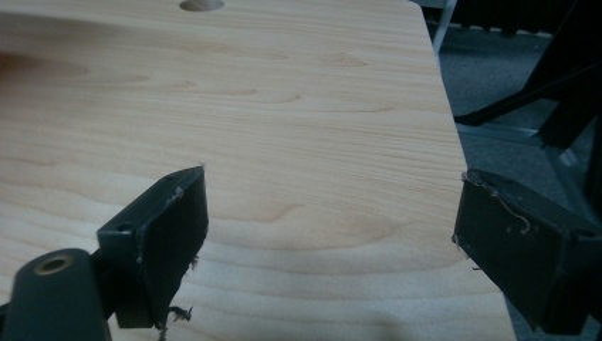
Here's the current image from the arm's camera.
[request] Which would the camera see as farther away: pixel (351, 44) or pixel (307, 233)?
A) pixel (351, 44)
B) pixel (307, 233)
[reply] A)
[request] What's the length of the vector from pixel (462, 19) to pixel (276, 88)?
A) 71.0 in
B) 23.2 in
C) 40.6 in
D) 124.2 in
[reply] A)
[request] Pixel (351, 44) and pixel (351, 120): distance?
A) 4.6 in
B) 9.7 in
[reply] A)
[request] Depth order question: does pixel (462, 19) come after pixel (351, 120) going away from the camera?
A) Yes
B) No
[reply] A)
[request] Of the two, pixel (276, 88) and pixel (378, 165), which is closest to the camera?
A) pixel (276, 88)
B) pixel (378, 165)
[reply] B)
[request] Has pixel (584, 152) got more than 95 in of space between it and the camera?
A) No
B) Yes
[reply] A)
